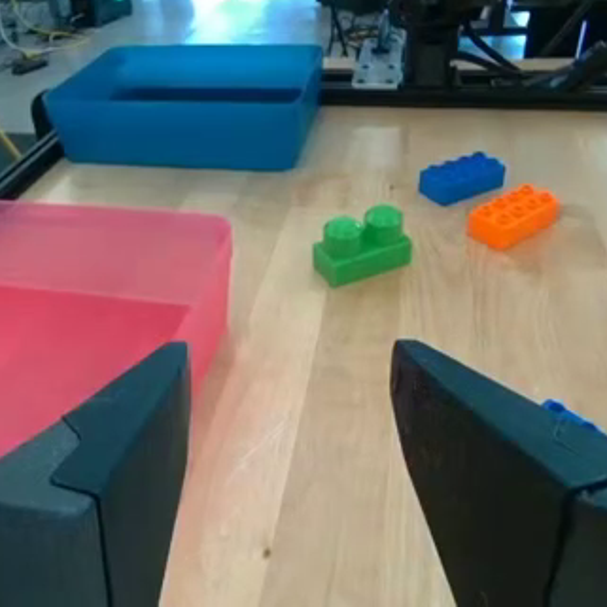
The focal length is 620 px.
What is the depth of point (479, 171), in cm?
50.2
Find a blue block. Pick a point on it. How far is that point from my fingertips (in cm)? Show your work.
Where the fingertips would meet: at (292, 379), depth ≈ 11.0 cm
Blue block: at (464, 178), depth ≈ 49.6 cm
Ahead = object depth - fingertip depth = 49.6 - 11.0 = 38.6 cm
Right of the fingertips ≈ 17.5 cm
Down from the fingertips ≈ -9.5 cm
Total distance = sqrt(ahead^2 + right^2 + down^2) = sqrt(38.6^2 + 17.5^2 + (-9.5)^2) = 43.4 cm
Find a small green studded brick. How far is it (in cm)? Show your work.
Pixel: (364, 250)
Opposite edges: (314, 258), (401, 232)
Size in the image = sqrt((401 - 314)^2 + (258 - 232)^2) = 91 px
Actual size ≈ 6.2 cm
Depth = focal length * actual size / size in the image = 620 * 6.2 / 91 = 42.2 cm
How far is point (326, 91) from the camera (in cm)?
70.1
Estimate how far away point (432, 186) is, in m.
0.501
